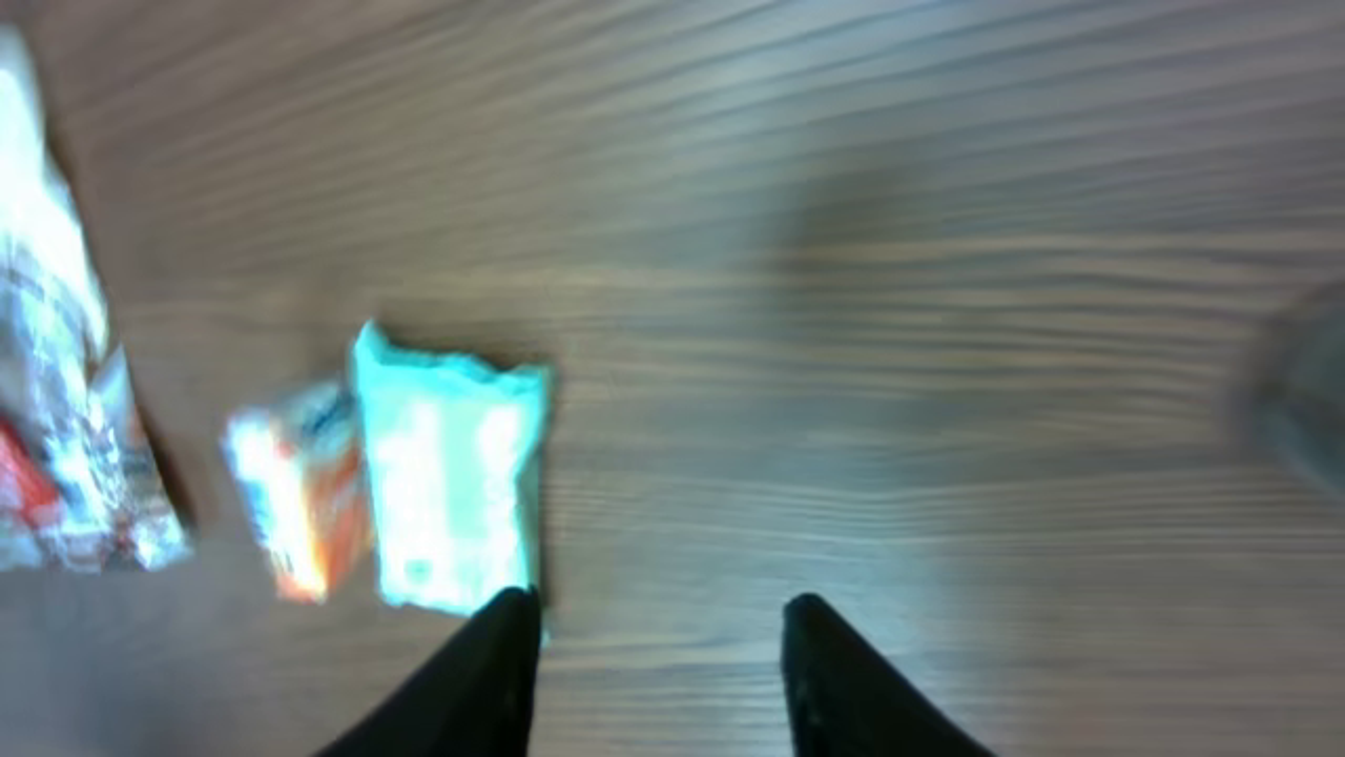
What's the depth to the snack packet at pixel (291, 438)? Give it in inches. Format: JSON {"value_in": 10}
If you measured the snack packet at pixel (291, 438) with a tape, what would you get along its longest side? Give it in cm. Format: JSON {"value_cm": 8}
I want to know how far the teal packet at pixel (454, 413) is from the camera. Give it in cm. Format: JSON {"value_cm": 25}
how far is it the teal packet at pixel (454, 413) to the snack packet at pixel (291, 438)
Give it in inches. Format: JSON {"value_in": 2}
